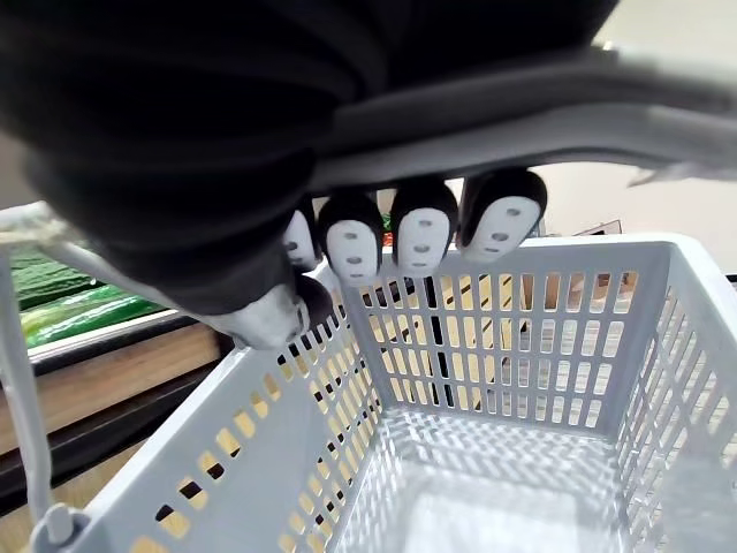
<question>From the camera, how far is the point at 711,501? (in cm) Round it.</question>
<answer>It's 12cm away.</answer>
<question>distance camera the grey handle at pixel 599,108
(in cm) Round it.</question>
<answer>Around 6cm.</answer>
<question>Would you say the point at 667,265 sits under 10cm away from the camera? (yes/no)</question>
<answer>no</answer>
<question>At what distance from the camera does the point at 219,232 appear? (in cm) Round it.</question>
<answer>6cm.</answer>
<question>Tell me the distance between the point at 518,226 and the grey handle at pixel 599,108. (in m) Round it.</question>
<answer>That's roughly 0.03m.</answer>
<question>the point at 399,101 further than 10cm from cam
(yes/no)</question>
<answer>no</answer>
